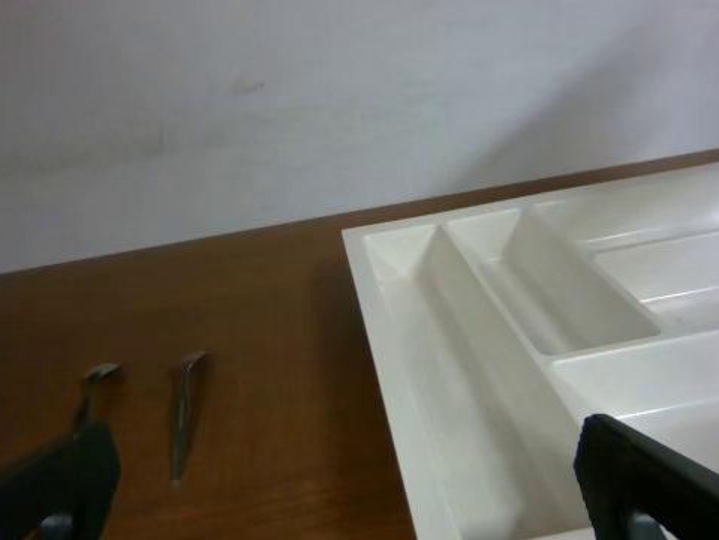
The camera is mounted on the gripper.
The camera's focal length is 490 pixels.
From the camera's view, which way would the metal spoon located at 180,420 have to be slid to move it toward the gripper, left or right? right
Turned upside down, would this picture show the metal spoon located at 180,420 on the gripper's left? no
